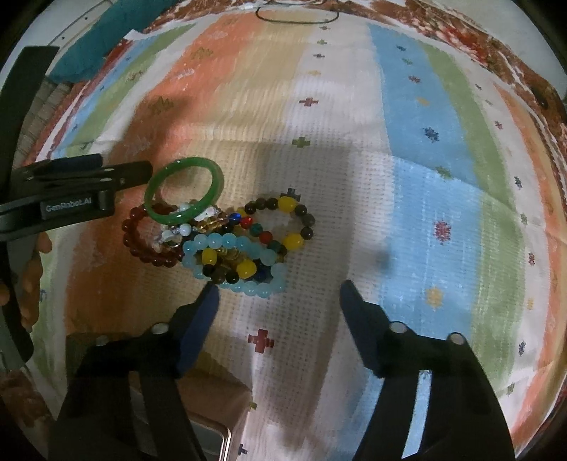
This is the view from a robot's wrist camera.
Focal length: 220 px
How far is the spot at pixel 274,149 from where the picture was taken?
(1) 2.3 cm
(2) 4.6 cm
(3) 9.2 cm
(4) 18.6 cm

4

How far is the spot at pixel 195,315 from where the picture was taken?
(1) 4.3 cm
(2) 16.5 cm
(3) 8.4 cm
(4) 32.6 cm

3

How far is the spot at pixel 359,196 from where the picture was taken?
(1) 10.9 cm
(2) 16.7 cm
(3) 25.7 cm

2

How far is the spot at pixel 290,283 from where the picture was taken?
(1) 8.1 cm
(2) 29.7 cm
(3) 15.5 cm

3

